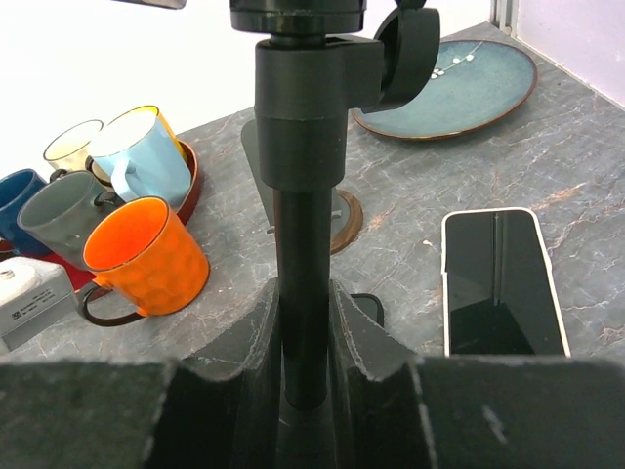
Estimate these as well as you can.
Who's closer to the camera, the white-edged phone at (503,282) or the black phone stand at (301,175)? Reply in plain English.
Going with the black phone stand.
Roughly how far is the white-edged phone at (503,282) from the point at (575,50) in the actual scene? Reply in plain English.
It's about 0.366 metres.
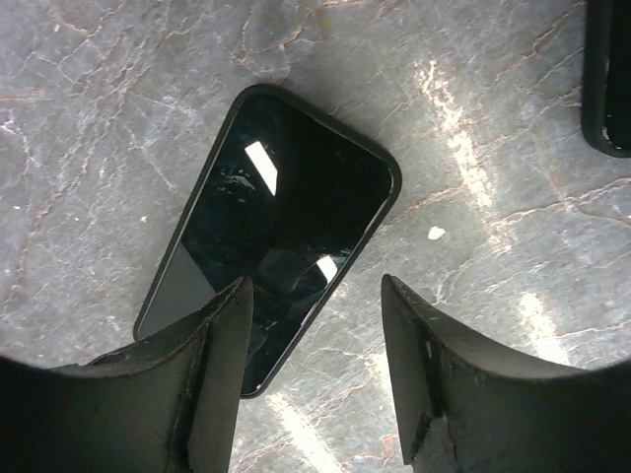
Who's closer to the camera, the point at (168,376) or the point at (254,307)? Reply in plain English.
Going with the point at (168,376).
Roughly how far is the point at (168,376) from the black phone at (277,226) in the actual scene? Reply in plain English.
It's about 0.104 metres.
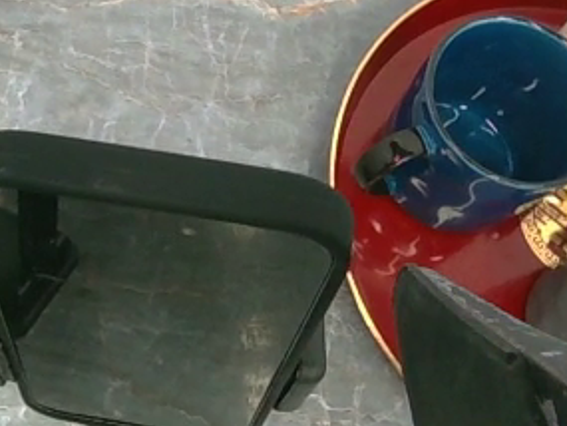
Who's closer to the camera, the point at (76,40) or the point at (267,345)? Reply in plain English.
Going with the point at (267,345).
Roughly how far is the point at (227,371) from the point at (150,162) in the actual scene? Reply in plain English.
It's about 0.087 metres.
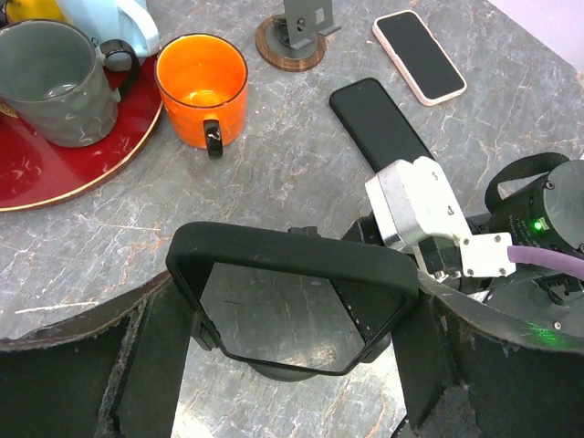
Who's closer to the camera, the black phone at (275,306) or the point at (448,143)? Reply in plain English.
Going with the black phone at (275,306).
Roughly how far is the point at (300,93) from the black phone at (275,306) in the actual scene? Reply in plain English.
It's about 0.380 metres.
